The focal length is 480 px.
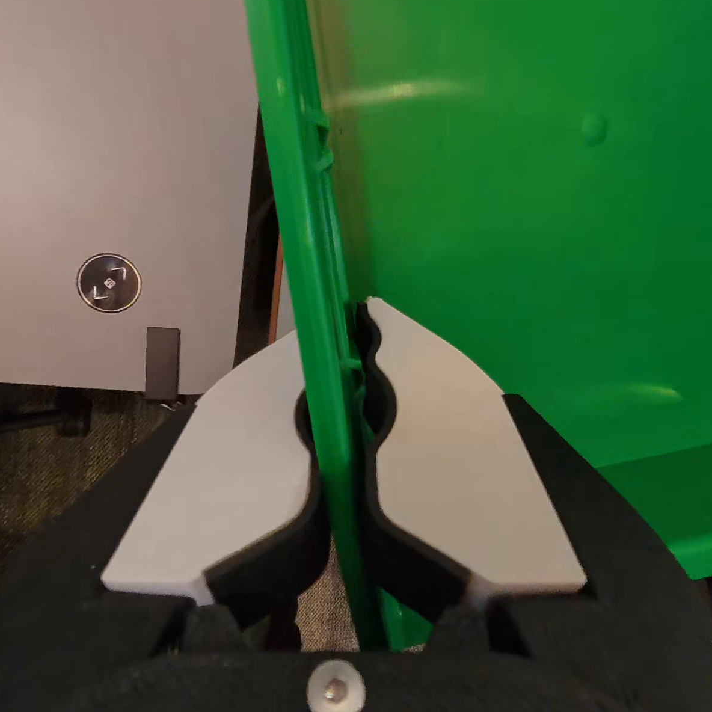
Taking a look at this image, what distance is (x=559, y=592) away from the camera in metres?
0.063

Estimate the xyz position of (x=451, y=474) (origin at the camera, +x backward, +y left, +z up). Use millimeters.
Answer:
(-80, -16, -19)

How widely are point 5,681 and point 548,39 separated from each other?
204 millimetres

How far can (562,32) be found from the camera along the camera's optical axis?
0.162 metres

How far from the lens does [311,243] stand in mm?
82

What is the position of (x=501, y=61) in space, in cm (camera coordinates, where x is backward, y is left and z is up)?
(-16.0, -4.7, 9.6)

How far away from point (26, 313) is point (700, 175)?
0.328 m

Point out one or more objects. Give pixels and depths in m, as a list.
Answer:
- round black-and-silver disc (108, 282): 0.284 m
- green plastic bin (580, 159): 0.173 m

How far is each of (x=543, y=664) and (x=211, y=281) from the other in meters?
0.283

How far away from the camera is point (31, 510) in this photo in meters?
0.890

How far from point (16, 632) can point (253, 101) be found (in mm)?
315

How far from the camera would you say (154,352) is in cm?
29.1

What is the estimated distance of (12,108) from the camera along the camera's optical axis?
26.6 cm

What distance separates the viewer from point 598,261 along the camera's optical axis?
0.183 metres

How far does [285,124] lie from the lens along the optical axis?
0.078 m
